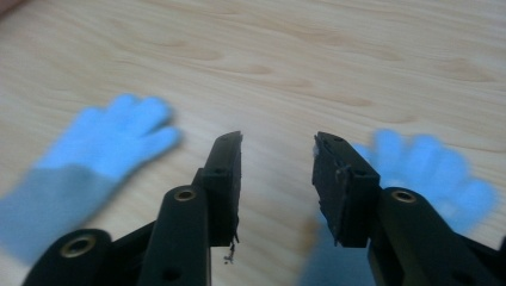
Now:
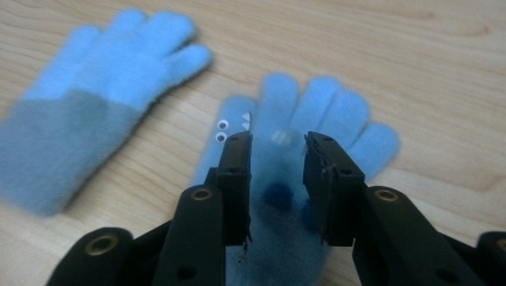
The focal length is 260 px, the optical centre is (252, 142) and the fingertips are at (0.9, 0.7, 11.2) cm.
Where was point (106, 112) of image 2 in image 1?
[89, 182]
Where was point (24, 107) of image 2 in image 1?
[29, 176]
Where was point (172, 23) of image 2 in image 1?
[153, 107]
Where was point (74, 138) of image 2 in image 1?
[62, 203]
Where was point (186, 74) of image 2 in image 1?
[157, 151]
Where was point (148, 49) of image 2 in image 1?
[130, 129]
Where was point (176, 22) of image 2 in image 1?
[156, 106]
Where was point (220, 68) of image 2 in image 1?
[187, 146]
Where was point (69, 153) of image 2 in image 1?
[57, 214]
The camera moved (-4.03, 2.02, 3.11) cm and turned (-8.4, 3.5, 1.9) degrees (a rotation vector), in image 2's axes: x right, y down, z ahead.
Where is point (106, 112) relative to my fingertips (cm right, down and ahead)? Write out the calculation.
In image 1: (89, 182)
Lens distortion: small
With the camera's turn undone = (89, 182) rotated by (8.4, -3.5, -1.9) degrees = (69, 150)
Parallax in y = 150 − 112 = 38 px
Pixels from centre = 150 − 142 = 8 px
Depth = (focal length × move down − pixels from centre × move ahead) ÷ parallax = (260 × 2.02 − 8 × 3.11) ÷ 38 = (525.2 − 24.88) ÷ 38 = 500.32 ÷ 38 = 13.2 cm
Right of the camera = (x − centre x) × depth ÷ focal length = (106 − 252) × 13.2 ÷ 260 = -7.4 cm
Down from the camera = (y − centre y) × depth ÷ focal length = (112 − 142) × 13.2 ÷ 260 = -1.5 cm
From the fingertips = (right, down, depth) − fingertips = (-7.4, -1.5, 13.2) − (0.9, 0.7, 11.2) = (-8.3, -2.2, 2.0) cm
Is that point where the fingertips would close? no
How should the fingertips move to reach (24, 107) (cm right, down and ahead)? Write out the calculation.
In image 1: (29, 176)
Lens distortion: small
With the camera's turn undone = (29, 176) rotated by (8.4, -3.5, -1.9) degrees = (3, 146)
Parallax in y = 146 − 107 = 39 px
Pixels from centre = 146 − 142 = 4 px
Depth = (focal length × move down − pixels from centre × move ahead) ÷ parallax = (260 × 2.02 − 4 × 3.11) ÷ 39 = (525.2 − 12.44) ÷ 39 = 512.76 ÷ 39 = 13.1 cm
Right of the camera = (x − centre x) × depth ÷ focal length = (24 − 252) × 13.1 ÷ 260 = -11.5 cm
Down from the camera = (y − centre y) × depth ÷ focal length = (107 − 142) × 13.1 ÷ 260 = -1.8 cm
From the fingertips = (right, down, depth) − fingertips = (-11.5, -1.8, 13.1) − (0.9, 0.7, 11.2) = (-12.4, -2.5, 1.9) cm
Is that point where the fingertips would close? no
